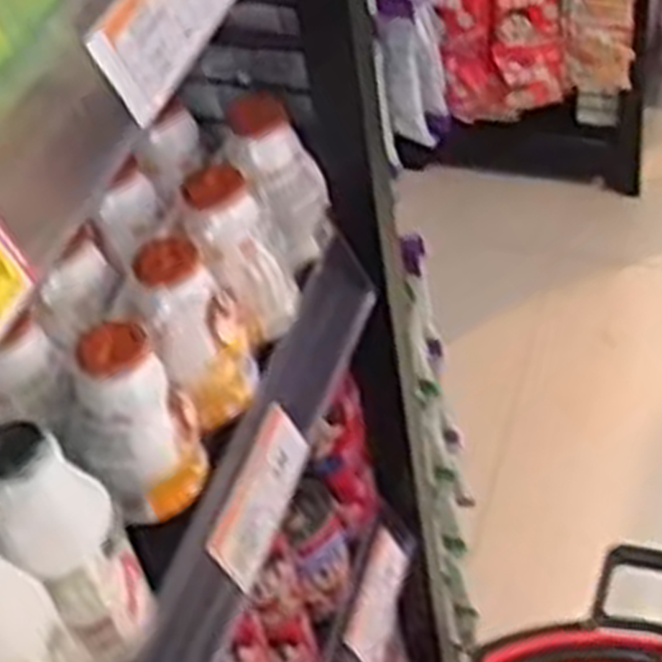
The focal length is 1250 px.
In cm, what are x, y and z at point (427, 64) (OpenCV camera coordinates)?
(6.1, -16.8, 78.1)

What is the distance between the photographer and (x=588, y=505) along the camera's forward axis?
2289mm

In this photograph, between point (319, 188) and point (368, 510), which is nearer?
point (319, 188)

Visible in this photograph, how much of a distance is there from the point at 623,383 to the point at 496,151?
48.2cm

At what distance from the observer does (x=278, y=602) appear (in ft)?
2.607

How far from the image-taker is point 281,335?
0.699 meters

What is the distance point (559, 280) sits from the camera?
85.58 inches

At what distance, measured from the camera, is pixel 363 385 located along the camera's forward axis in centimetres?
87.4

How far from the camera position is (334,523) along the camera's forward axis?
0.887 meters

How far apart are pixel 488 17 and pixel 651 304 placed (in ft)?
2.114

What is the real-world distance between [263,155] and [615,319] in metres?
1.591

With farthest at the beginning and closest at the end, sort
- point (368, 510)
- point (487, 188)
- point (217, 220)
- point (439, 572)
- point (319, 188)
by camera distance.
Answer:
point (487, 188), point (439, 572), point (368, 510), point (319, 188), point (217, 220)

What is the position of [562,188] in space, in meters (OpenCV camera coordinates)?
(0.398, -0.246, 2.123)

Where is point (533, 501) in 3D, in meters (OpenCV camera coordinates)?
(0.368, 0.311, 2.286)

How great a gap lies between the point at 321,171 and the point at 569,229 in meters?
1.482

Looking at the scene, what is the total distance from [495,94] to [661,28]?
20.81 inches

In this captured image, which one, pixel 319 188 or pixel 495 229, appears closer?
pixel 319 188

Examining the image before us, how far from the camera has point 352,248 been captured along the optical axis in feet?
2.502

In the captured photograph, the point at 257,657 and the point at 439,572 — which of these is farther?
the point at 439,572

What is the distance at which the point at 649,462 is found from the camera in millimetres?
2286

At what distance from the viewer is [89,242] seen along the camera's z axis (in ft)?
2.149

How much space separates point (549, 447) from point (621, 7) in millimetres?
854

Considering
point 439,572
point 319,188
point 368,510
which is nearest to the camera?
point 319,188
